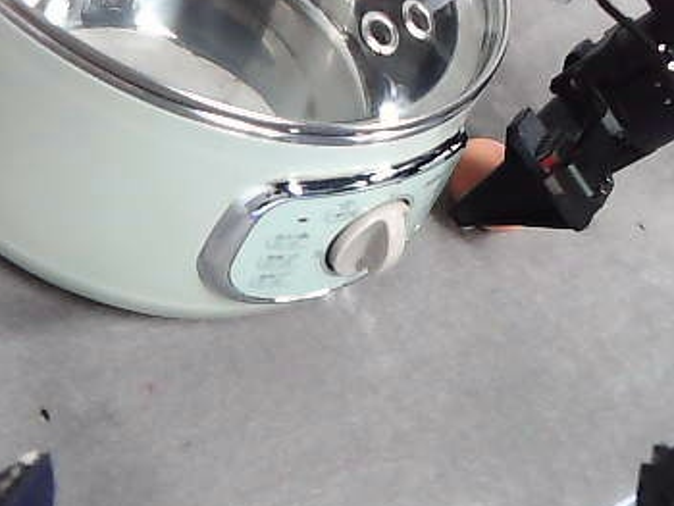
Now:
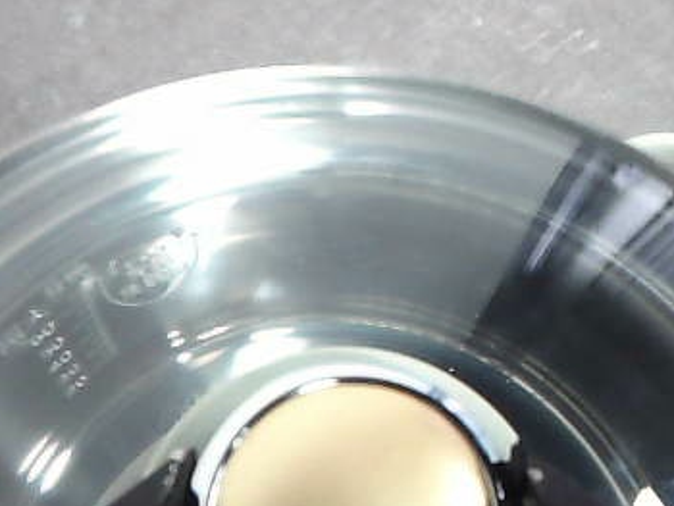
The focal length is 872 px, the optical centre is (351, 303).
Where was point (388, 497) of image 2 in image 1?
out of view
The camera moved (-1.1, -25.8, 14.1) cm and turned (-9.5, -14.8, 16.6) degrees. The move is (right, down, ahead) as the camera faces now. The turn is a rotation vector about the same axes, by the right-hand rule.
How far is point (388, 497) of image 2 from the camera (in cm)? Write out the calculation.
In image 1: out of view, so can't triangulate
Depth by eye ≈ 10.9 cm
